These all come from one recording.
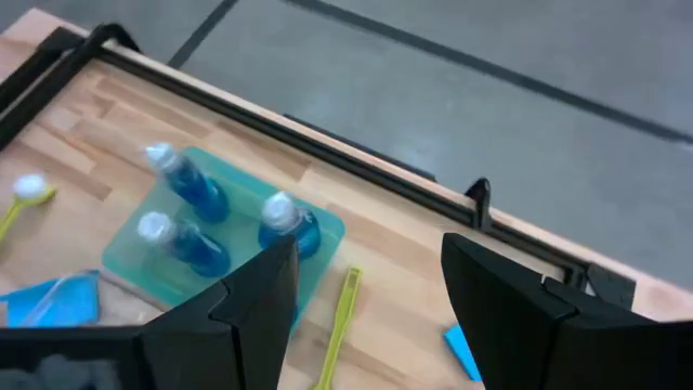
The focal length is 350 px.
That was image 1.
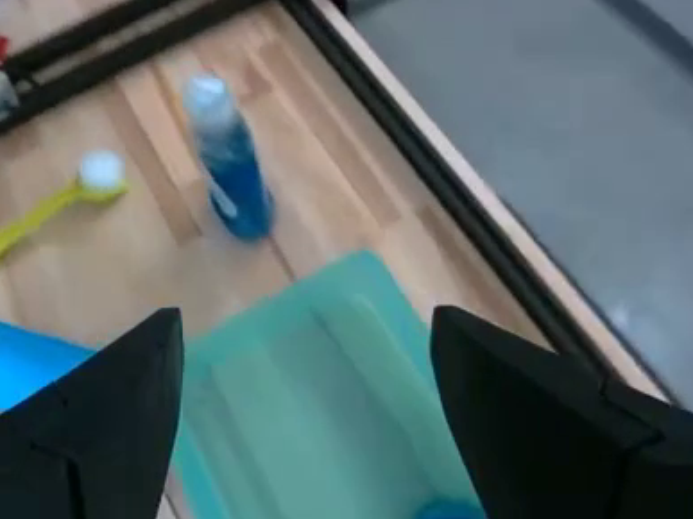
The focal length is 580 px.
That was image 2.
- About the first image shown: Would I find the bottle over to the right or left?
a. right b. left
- b
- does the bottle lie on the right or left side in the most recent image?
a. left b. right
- a
